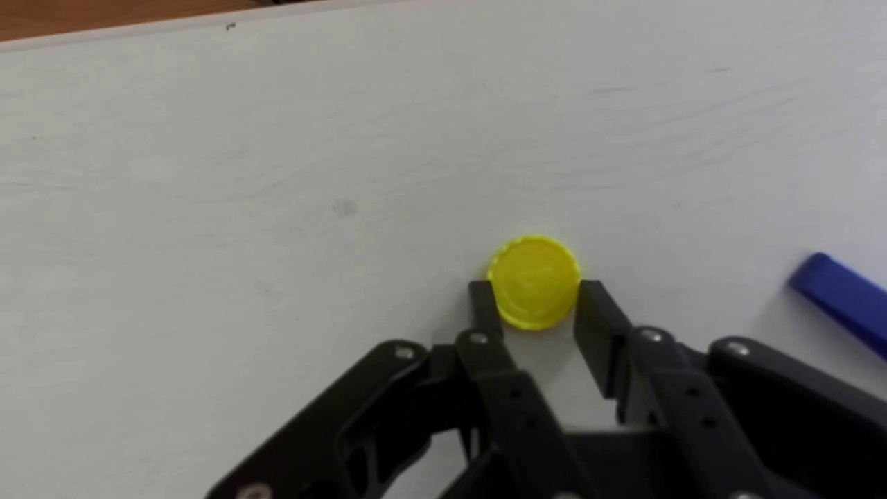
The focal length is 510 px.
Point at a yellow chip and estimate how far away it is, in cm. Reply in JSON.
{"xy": [534, 267], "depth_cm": 16.8}
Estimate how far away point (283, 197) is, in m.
0.171
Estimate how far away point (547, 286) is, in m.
0.168
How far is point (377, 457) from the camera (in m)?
0.104
